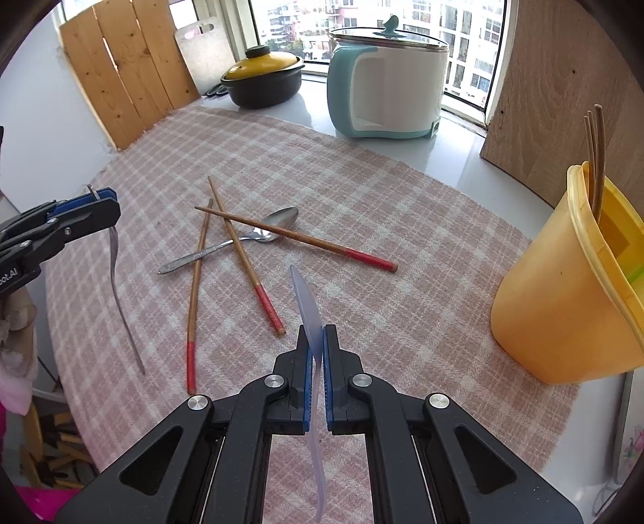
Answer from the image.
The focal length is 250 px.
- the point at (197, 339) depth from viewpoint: 7.8 inches
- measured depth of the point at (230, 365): 7.3 inches
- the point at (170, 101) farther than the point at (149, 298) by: 9.3 inches
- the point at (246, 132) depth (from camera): 13.8 inches
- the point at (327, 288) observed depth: 8.3 inches
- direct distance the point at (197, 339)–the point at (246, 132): 12.8 inches
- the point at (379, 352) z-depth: 7.1 inches
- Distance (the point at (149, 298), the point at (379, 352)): 9.3 inches
